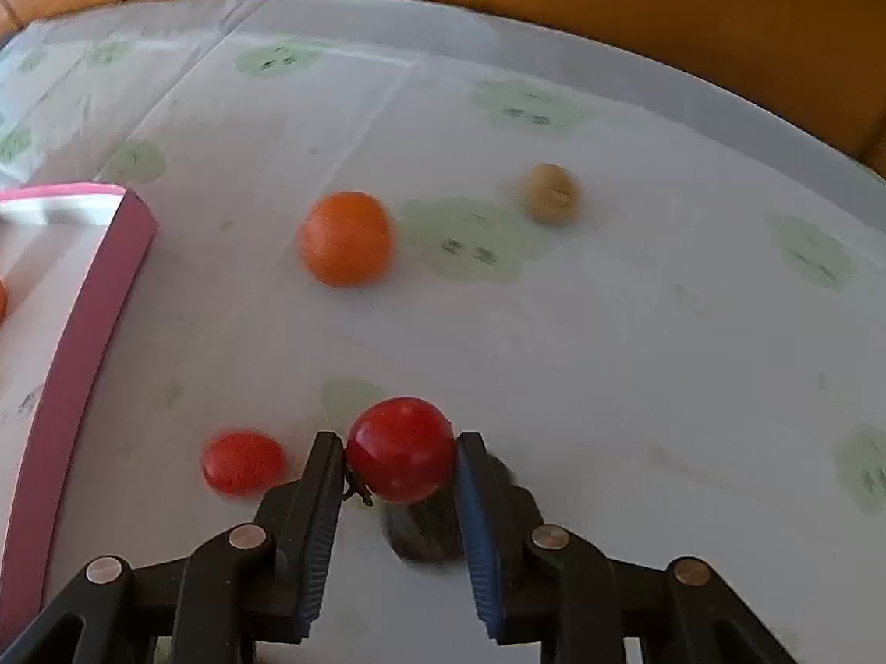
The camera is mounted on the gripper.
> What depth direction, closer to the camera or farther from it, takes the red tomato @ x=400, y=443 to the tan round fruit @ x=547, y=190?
farther
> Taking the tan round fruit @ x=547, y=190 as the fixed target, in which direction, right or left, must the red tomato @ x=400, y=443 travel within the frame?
right
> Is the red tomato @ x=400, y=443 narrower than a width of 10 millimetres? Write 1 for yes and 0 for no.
0
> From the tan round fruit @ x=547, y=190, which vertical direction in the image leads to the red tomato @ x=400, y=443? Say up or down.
down
